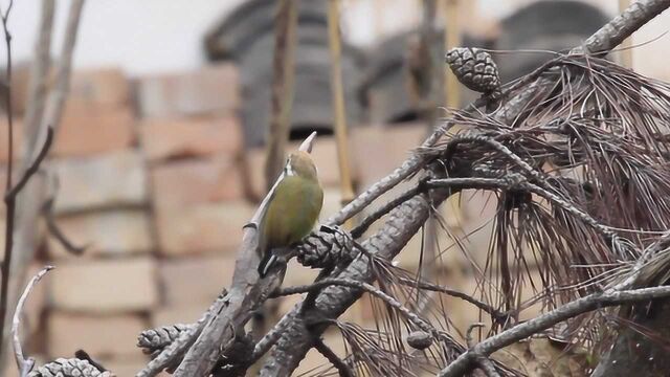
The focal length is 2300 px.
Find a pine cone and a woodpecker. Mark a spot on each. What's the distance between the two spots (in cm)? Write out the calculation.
Pine cone: pixel (327, 248), depth ≈ 152.0 cm
Woodpecker: pixel (290, 206), depth ≈ 149.6 cm
Offset across the image ≈ 3.7 cm
Depth offset = 152.0 − 149.6 = 2.4 cm
Total distance = √(offset across the image² + depth offset²) = √(3.7² + 2.4²) = 4.4 cm
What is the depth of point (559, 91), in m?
1.67
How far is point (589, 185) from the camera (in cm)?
163.5
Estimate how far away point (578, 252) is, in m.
1.60
